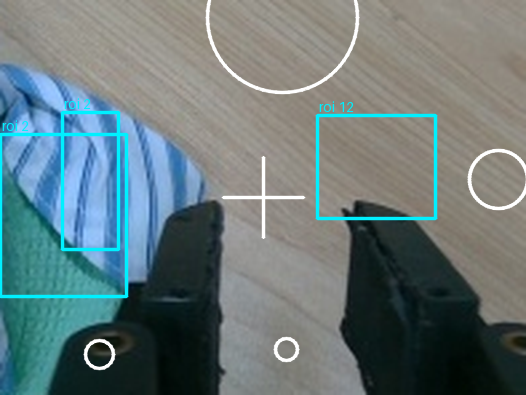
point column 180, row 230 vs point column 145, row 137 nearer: point column 180, row 230
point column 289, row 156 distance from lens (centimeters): 16.1
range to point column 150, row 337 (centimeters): 7.0
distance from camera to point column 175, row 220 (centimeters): 9.5
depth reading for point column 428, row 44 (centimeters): 18.3
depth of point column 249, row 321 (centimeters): 14.2
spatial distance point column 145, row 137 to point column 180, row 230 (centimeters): 5.8
